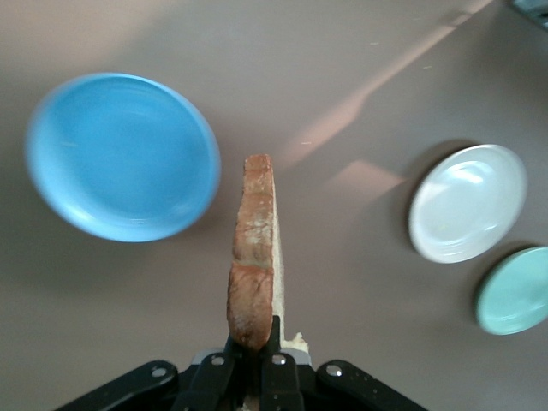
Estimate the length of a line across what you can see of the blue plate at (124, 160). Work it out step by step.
Real size ≈ 20.0 cm
Opposite edges: (123, 74), (123, 241)
Size in pixels = 241 - 74 = 167 px
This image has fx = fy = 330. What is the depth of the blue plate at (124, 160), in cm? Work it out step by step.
Depth = focal length * real size / size in pixels = 330 * 20.0 / 167 = 39.5 cm
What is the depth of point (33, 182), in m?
0.394
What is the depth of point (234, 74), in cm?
39.5
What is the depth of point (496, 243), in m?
0.600
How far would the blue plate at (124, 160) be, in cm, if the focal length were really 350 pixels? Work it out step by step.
Depth = focal length * real size / size in pixels = 350 * 20.0 / 167 = 41.9 cm
